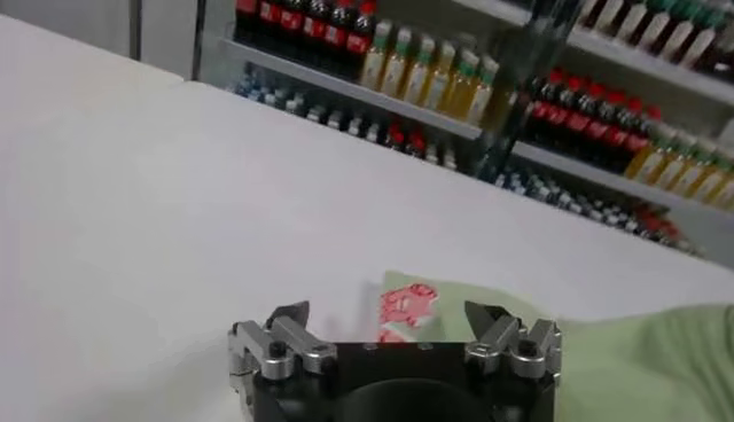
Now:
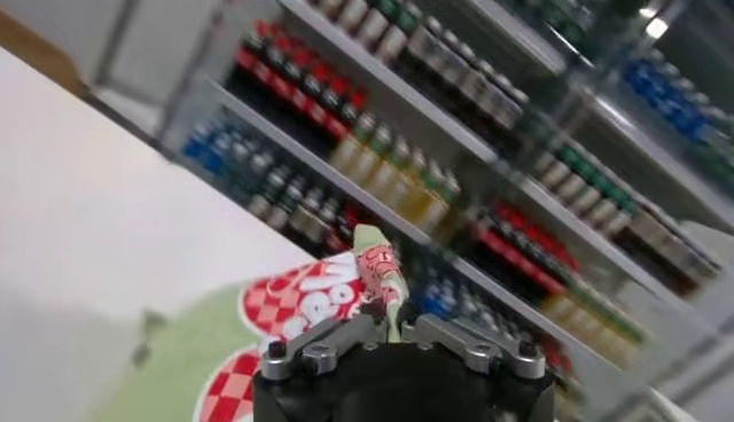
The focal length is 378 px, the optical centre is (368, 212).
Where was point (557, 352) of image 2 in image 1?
[655, 217]
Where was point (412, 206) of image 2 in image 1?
[454, 102]
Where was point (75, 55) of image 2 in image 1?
hidden
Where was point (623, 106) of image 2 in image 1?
out of view
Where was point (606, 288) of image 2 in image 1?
[704, 130]
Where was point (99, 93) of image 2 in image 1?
hidden
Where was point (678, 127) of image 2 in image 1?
out of view
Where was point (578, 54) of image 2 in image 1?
out of view
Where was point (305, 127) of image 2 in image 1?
[325, 55]
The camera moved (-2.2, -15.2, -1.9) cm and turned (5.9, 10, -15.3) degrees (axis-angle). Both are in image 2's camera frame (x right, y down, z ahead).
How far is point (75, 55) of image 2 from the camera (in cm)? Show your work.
Same point in image 1: hidden, so can't triangulate
Depth ≈ 183.5 cm
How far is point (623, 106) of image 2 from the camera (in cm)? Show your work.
Same point in image 1: out of view, so can't triangulate
Depth ≈ 116.9 cm
